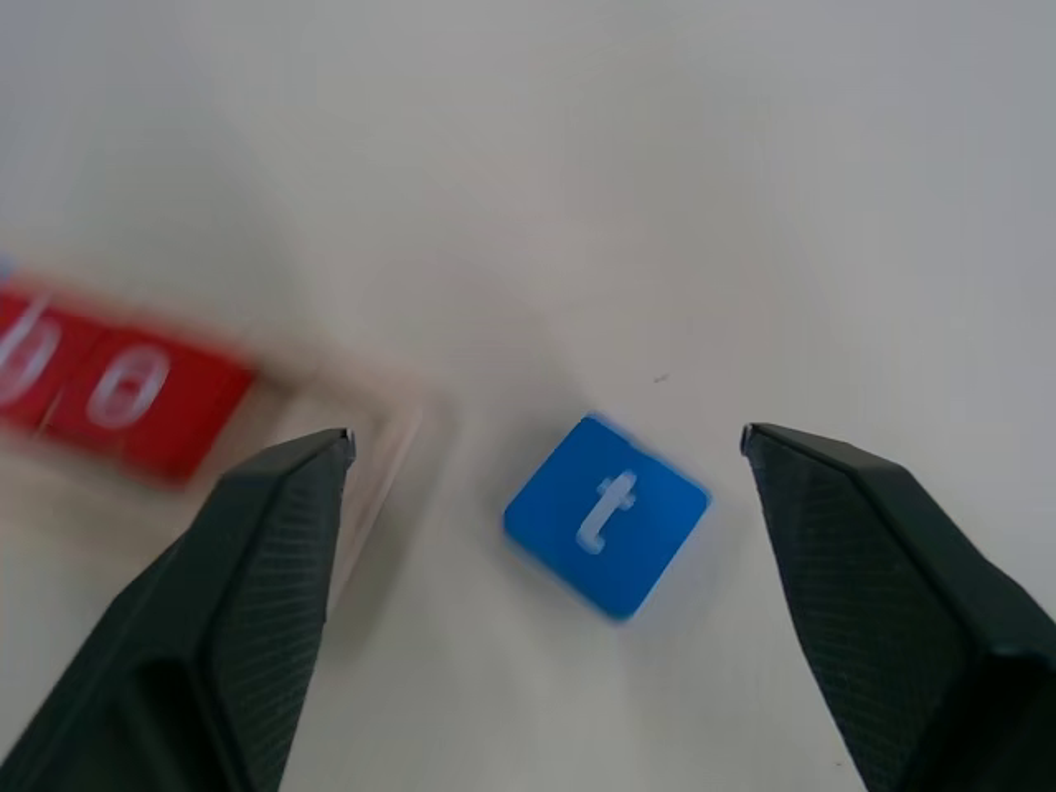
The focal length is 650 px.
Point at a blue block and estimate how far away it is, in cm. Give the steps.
Pixel: (606, 512)
Endpoints: (540, 470), (668, 560)
Size in pixels = √((668 − 540)² + (560 − 470)²) = 156 px
True size ≈ 3.2 cm
Depth = focal length × true size / size in pixels = 650 × 3.2 / 156 = 13.3 cm
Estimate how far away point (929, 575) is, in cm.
6.2
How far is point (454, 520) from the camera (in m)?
0.142
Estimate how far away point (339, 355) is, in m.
0.161
